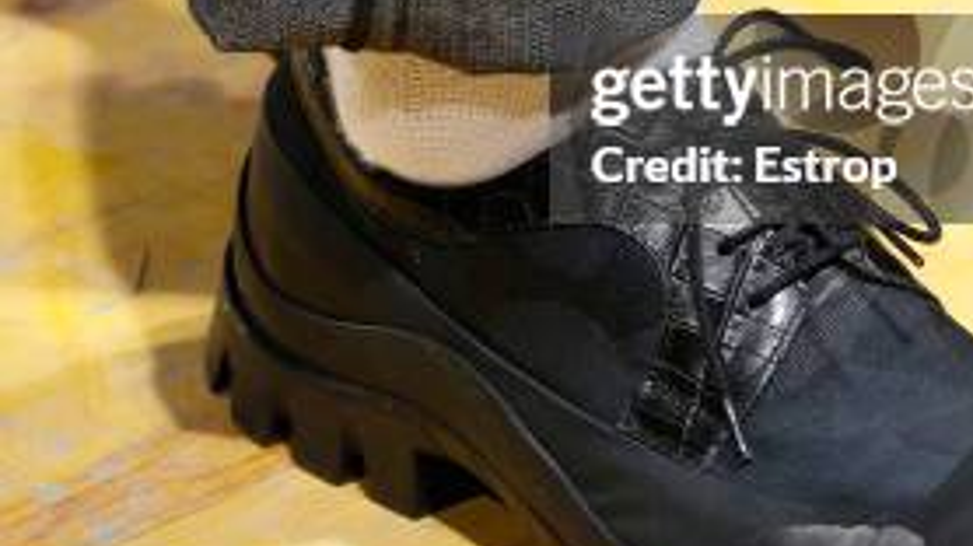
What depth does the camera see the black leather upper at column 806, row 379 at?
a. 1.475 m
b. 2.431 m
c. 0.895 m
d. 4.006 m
a
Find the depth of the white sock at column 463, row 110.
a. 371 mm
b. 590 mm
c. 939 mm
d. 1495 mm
d
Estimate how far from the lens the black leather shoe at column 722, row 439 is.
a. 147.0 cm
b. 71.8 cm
a
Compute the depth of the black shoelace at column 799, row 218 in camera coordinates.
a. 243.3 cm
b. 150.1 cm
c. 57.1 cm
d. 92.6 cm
b
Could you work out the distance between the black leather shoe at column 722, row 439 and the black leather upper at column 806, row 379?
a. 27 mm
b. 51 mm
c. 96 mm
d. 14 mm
a
